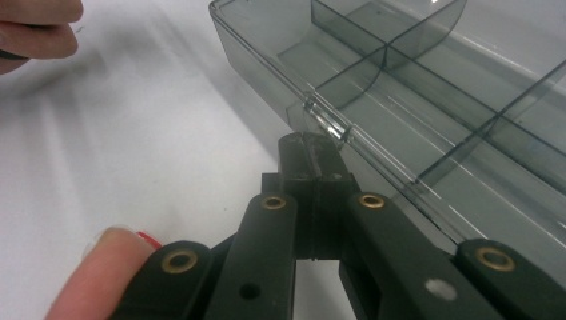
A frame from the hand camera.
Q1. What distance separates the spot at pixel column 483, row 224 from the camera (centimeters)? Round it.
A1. 12 centimeters

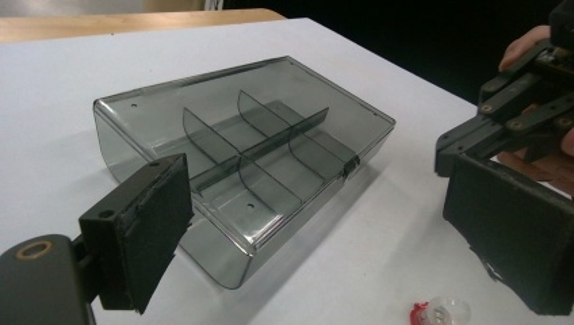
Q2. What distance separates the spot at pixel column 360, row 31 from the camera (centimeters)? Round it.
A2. 101 centimeters

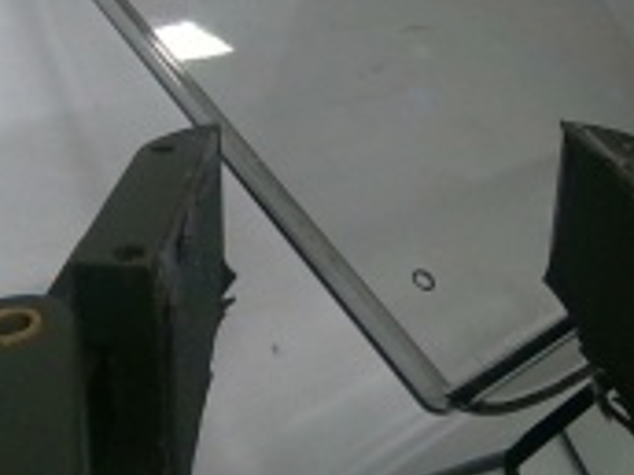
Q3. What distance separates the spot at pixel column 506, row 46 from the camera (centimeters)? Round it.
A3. 20 centimeters

